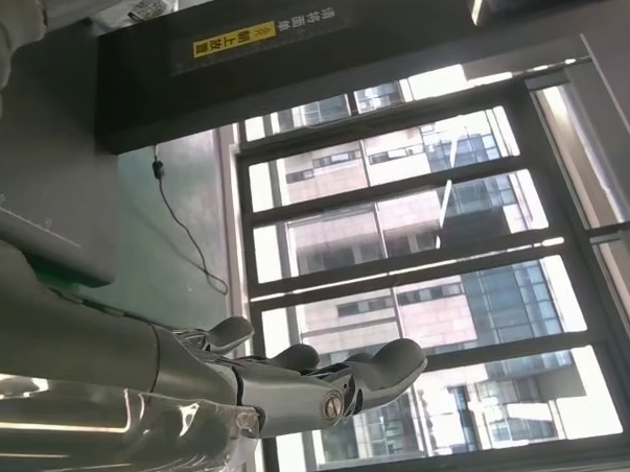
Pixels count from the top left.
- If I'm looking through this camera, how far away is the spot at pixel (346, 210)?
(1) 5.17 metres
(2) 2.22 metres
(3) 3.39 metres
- (3) 3.39 metres
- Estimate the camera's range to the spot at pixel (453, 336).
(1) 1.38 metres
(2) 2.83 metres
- (2) 2.83 metres
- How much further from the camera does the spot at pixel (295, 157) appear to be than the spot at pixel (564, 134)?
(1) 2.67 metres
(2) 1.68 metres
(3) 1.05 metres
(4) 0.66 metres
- (4) 0.66 metres
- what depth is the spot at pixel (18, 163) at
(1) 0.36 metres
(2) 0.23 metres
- (1) 0.36 metres
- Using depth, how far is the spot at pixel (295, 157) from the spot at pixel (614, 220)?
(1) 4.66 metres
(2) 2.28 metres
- (2) 2.28 metres
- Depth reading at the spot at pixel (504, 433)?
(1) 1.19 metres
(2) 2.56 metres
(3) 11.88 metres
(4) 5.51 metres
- (2) 2.56 metres
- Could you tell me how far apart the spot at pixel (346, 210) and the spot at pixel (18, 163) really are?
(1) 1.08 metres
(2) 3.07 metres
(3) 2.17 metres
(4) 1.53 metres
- (2) 3.07 metres
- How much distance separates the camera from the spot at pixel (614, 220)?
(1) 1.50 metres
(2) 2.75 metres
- (2) 2.75 metres
